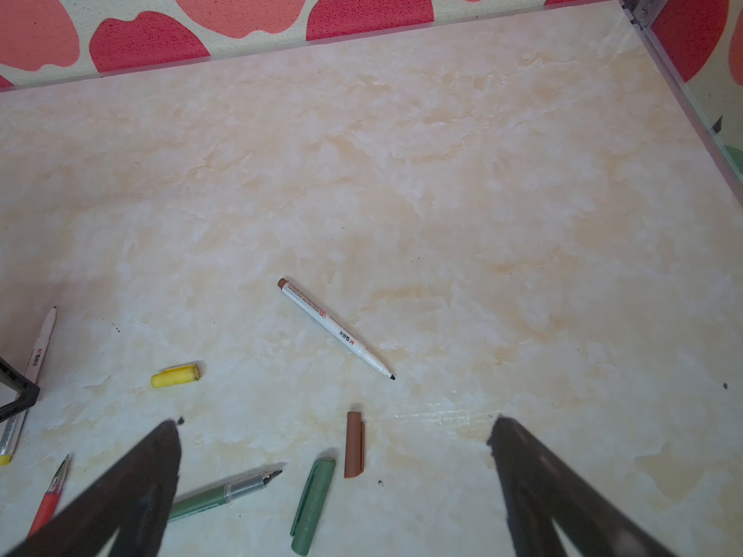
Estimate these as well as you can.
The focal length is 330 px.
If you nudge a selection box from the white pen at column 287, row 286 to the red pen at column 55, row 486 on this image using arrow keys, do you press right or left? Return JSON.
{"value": "left"}

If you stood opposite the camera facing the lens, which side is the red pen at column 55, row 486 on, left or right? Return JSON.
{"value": "right"}

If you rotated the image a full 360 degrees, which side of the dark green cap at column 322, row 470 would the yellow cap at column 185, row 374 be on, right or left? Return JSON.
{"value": "left"}

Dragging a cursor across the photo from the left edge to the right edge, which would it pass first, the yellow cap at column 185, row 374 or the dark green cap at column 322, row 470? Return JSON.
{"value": "the yellow cap"}

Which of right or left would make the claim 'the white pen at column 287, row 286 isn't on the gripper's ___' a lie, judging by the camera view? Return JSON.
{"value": "left"}

